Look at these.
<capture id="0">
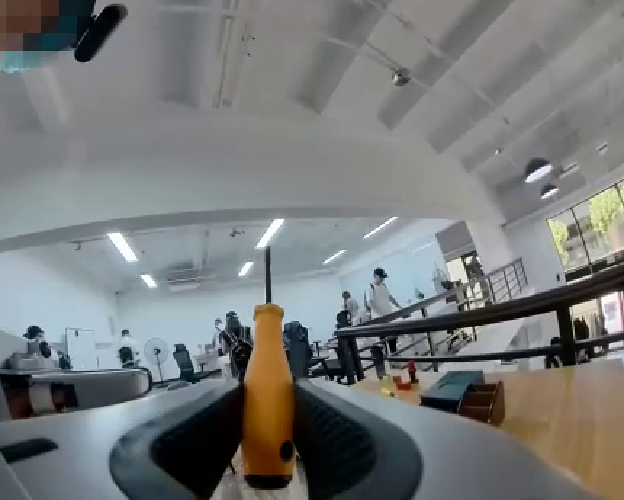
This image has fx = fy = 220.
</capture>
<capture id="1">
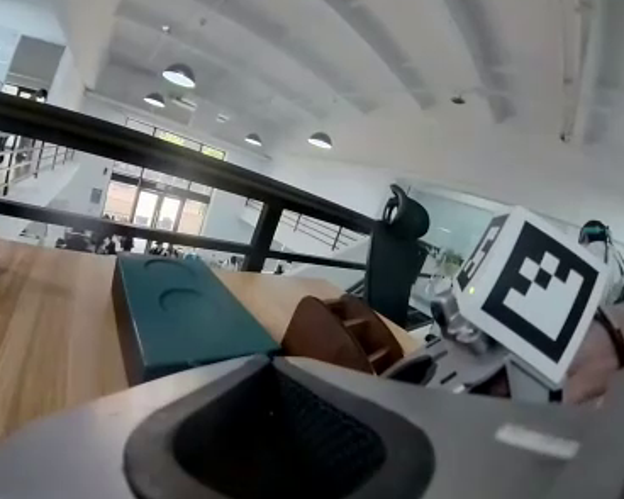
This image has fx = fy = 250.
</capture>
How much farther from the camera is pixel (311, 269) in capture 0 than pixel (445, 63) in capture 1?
280 centimeters
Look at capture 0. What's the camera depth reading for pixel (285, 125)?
240 centimeters
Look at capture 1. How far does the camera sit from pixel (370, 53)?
355 centimeters
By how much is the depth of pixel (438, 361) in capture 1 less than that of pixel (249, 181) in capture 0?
171 centimeters
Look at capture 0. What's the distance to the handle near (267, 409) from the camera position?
9 centimeters
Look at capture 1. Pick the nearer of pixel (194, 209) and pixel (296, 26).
pixel (296, 26)
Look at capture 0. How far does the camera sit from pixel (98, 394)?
10 centimeters
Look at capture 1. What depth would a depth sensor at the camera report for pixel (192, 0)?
259 centimeters
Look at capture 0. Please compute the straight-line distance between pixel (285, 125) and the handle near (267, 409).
277 centimeters
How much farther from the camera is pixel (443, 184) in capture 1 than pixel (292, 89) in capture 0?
254 centimeters
